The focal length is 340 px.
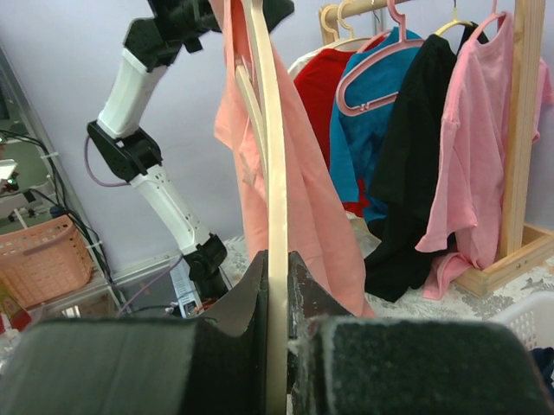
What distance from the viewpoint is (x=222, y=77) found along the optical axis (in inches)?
36.66

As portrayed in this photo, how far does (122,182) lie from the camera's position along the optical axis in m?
0.929

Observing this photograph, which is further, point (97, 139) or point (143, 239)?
point (143, 239)

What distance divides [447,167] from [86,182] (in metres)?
0.858

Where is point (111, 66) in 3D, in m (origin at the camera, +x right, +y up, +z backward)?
(-0.412, 0.355, -0.819)

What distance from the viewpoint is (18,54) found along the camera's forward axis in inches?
29.23

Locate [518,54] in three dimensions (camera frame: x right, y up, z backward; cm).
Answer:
(36.7, 24.3, -51.6)

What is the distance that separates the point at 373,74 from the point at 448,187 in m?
0.338

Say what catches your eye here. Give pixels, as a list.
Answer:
- cream hanger (275, 156)

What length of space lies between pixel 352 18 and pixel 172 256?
0.884 m

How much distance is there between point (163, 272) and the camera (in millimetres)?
1010

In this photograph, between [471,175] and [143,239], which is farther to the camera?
[143,239]

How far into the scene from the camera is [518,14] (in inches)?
19.31

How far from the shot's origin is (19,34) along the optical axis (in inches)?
28.76

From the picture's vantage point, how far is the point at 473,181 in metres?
0.579

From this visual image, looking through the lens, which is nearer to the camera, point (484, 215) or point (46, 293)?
point (484, 215)

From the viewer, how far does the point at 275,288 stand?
10.5 cm

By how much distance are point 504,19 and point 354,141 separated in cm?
33.9
